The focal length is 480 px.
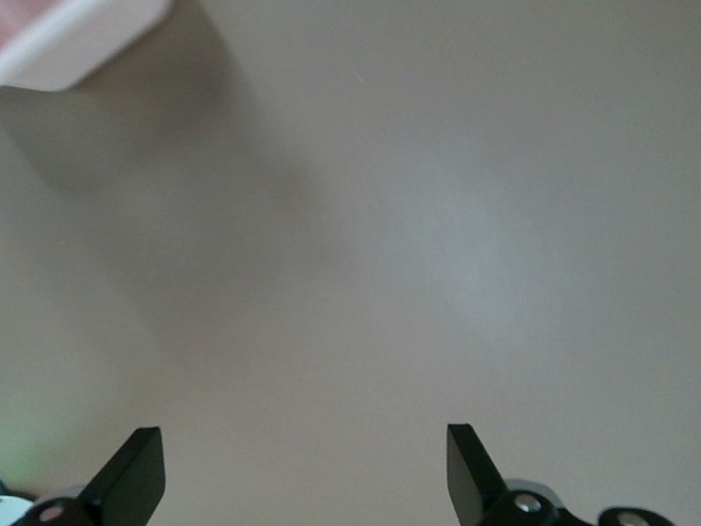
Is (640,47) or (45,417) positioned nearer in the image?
(640,47)

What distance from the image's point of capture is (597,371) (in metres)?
0.530

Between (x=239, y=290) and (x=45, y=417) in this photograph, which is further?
(x=45, y=417)

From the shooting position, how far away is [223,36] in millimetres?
482

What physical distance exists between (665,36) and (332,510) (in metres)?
0.618

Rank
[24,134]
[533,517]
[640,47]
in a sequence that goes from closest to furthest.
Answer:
[533,517] < [640,47] < [24,134]

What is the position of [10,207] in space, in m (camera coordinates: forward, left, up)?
(0.521, 0.379, 0.062)

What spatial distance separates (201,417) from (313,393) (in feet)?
0.446

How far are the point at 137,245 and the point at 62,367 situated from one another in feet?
0.582

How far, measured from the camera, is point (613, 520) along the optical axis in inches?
3.86

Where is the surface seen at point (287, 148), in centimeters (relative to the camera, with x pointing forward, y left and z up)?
(50.0, 6.6, 11.9)

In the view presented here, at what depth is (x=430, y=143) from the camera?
1.620ft

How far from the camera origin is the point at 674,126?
1.582ft

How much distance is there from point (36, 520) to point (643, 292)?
0.559 m

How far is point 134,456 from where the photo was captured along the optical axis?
0.419 feet

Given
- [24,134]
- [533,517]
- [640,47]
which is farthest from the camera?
[24,134]

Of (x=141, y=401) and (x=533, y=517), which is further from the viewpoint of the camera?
(x=141, y=401)

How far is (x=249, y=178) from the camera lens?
50.6 centimetres

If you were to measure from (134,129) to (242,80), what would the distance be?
0.128 meters

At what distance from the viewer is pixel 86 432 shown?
566 millimetres

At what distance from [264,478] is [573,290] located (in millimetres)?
411

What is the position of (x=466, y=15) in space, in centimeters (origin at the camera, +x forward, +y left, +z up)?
(47.1, -11.4, 24.3)

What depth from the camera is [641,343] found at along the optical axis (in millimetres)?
523
